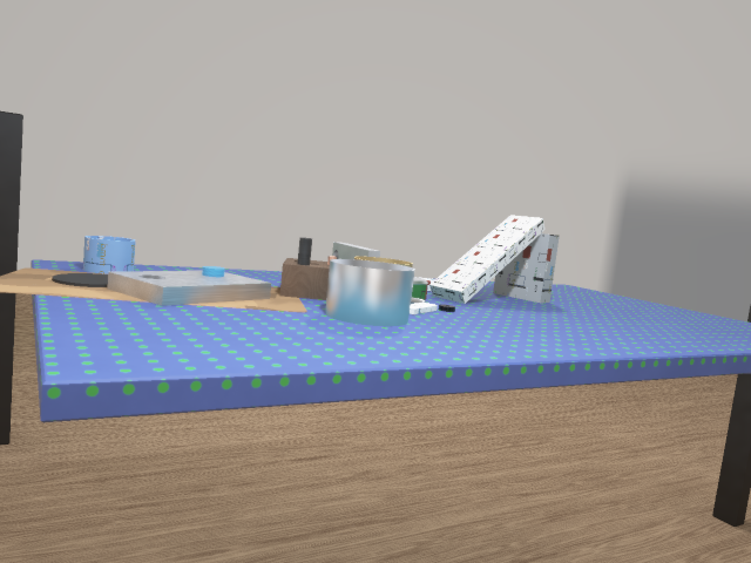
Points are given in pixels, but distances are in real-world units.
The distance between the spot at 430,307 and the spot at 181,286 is 35.5cm.
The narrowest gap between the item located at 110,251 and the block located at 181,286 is 12.3cm.
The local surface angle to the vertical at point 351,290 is 1 degree.
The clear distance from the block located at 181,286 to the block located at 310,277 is 3.4cm.
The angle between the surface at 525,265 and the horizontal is 90 degrees.
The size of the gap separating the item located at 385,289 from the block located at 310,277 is 6.0cm.
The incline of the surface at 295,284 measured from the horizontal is 90 degrees.
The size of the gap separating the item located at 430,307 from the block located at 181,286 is 18.3cm.
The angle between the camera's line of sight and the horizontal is 7 degrees.
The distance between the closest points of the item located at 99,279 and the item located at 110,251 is 3.7cm.
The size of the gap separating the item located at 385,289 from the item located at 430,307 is 3.1cm.
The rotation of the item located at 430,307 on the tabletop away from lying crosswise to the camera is 57 degrees.
